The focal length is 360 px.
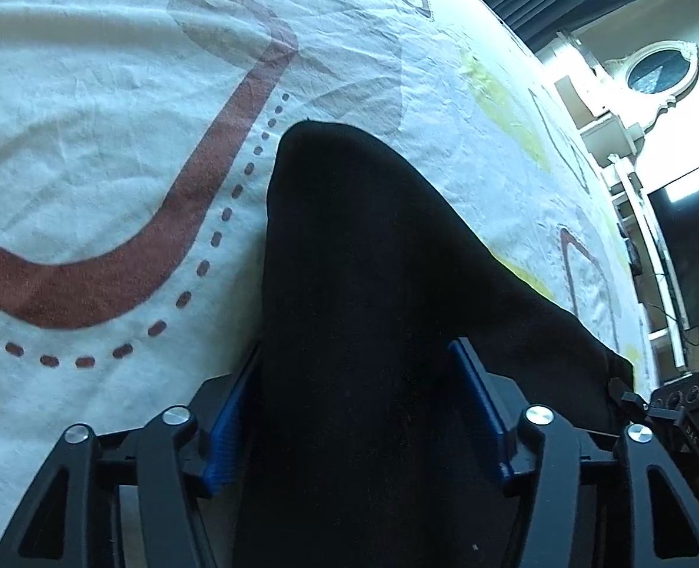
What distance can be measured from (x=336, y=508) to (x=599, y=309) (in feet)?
1.479

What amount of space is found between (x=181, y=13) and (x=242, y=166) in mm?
102

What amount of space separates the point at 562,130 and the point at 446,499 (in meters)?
0.878

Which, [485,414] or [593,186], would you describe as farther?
[593,186]

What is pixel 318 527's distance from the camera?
0.295 ft

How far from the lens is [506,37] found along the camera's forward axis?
796mm

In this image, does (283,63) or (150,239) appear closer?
(150,239)

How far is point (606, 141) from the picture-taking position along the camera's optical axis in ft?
5.448

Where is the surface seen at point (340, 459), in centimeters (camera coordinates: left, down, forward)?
(0.3, 5.1, 9.7)

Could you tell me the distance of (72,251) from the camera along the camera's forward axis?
0.083 metres

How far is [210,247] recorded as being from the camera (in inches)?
4.47

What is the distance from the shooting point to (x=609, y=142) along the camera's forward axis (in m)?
1.655

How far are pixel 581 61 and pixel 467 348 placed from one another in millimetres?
2689

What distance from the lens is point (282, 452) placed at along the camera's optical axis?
0.095 meters

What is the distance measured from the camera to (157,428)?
6.8cm

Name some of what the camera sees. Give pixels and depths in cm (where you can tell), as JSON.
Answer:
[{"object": "round white-framed mirror", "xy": [656, 70]}, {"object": "black fabric pants", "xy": [370, 296], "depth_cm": 11.1}]

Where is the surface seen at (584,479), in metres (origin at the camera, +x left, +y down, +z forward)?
(-0.055, 0.048, 0.064)
